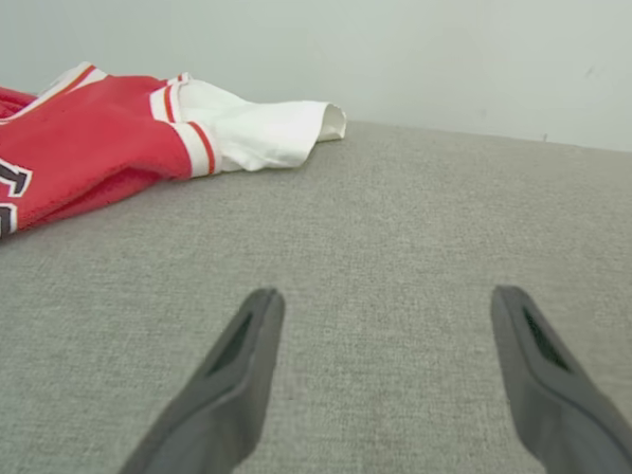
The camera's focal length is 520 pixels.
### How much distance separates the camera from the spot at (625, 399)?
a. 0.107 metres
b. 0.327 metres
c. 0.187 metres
c. 0.187 metres

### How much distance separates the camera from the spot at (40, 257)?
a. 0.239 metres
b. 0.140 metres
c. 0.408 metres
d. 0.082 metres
a. 0.239 metres

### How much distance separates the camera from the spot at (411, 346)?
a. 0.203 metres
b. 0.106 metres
a. 0.203 metres

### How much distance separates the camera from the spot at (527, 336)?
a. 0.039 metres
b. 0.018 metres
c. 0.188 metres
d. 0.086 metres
d. 0.086 metres

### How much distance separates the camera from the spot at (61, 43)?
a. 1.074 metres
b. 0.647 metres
b. 0.647 metres

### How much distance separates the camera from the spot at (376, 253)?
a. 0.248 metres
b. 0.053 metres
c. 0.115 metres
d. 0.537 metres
a. 0.248 metres

